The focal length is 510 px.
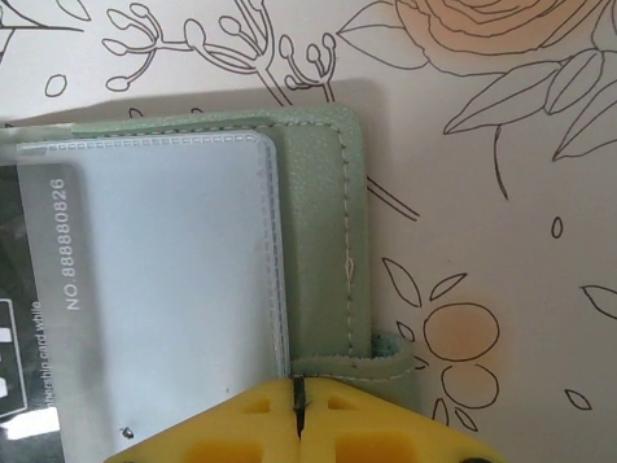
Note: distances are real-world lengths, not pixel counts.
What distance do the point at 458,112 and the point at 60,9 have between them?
83mm

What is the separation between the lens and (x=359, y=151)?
0.09 meters

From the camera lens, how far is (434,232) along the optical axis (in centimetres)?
8.8

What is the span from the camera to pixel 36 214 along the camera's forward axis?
0.10 metres

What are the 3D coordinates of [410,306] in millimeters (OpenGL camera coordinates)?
(18, -13, -92)

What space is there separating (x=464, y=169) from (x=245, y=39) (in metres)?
0.05

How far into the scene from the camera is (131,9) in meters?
0.10

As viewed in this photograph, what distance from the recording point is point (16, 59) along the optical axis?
10.7 centimetres

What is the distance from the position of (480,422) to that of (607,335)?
0.03m

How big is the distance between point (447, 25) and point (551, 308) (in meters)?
0.05

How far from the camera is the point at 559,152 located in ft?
0.26

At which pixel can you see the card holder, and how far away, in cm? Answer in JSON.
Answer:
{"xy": [322, 212], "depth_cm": 8.8}

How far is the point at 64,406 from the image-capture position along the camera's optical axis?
0.349 ft

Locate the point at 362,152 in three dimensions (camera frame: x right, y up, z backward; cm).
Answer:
(0.9, 1.3, -8.6)

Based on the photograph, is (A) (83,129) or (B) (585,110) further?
(A) (83,129)

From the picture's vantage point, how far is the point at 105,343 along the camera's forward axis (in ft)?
0.33

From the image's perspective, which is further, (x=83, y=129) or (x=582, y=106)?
(x=83, y=129)
